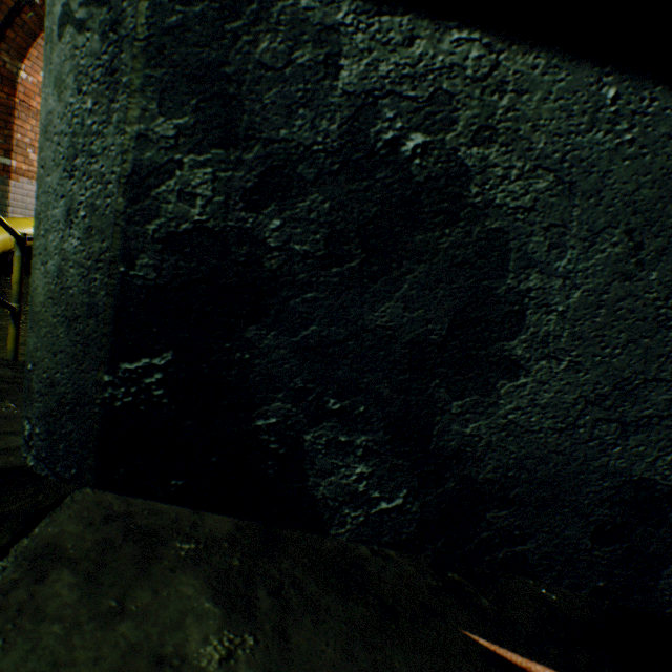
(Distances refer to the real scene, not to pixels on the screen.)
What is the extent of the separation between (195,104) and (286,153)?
0.50ft

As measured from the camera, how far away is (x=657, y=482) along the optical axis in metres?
0.64

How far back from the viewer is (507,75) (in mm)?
509

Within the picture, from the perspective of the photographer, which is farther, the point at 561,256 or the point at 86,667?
the point at 561,256

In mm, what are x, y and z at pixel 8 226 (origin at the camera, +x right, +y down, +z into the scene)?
(-2095, -703, 2152)

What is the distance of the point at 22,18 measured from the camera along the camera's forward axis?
172 inches

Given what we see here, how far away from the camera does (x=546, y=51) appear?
0.50 m

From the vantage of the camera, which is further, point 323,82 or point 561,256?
point 561,256

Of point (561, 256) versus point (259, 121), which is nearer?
point (259, 121)

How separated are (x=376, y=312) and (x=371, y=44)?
0.40m

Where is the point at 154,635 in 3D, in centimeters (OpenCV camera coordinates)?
(-24, 39, 44)

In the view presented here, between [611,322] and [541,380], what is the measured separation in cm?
15

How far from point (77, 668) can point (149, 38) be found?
831 millimetres

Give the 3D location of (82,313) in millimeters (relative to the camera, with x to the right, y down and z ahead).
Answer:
(-436, -39, 577)

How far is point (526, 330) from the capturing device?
0.59 metres

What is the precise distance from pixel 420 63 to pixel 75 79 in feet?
1.72

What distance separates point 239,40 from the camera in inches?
19.5

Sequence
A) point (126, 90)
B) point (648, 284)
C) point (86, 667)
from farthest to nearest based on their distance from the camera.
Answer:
point (648, 284) > point (126, 90) > point (86, 667)

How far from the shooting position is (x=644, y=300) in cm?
59

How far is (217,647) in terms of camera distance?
1.46 ft

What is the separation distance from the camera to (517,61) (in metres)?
0.51

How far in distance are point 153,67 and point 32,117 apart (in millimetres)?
6671

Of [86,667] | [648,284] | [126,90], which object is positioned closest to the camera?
[86,667]
